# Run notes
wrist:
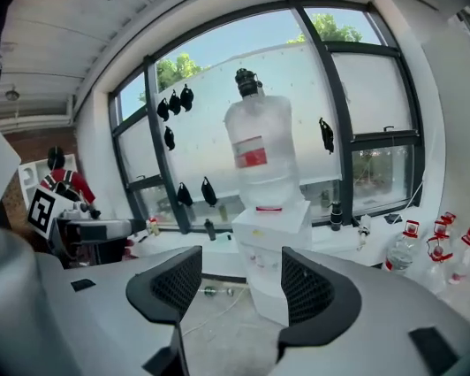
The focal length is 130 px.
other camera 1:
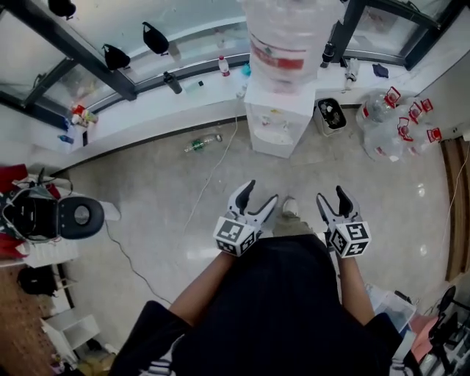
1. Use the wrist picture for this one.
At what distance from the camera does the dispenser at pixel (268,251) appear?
It's about 506 millimeters away.
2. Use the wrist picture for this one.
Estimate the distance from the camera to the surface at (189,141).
Maybe 1237 millimeters.
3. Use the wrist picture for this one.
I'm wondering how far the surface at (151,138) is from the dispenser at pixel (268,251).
Somewhere around 1576 millimeters.
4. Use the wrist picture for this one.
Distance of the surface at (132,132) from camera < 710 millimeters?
No
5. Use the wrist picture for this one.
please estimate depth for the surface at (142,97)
Somewhere near 1260 millimeters.
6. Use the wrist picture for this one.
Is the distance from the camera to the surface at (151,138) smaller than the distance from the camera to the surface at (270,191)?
No
